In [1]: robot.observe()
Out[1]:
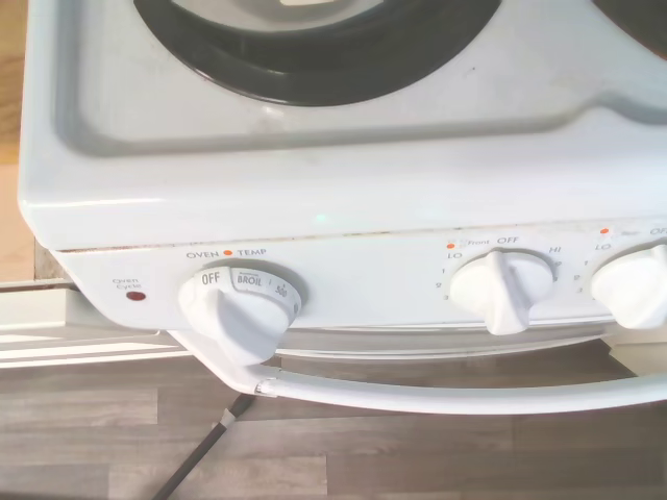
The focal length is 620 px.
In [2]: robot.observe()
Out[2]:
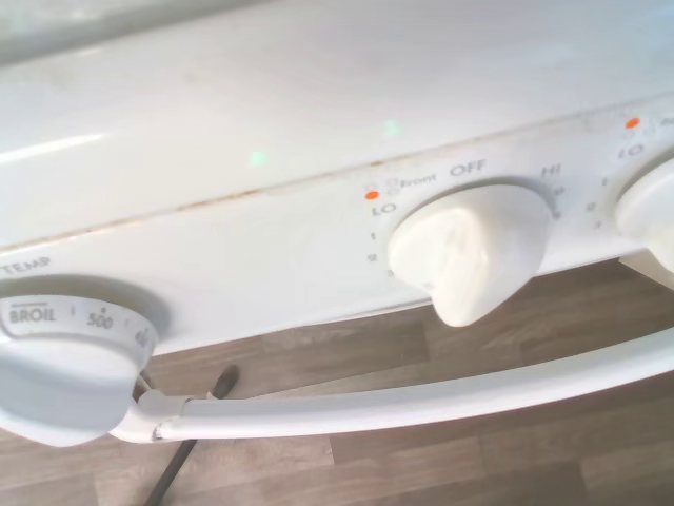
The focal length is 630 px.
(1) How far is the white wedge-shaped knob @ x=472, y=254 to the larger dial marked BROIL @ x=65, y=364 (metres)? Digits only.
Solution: 0.118
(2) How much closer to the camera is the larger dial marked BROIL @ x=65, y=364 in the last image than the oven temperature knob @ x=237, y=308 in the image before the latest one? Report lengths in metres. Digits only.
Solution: 0.117
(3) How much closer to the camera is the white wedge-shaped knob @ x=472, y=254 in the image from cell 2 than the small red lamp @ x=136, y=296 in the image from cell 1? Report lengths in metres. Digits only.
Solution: 0.152
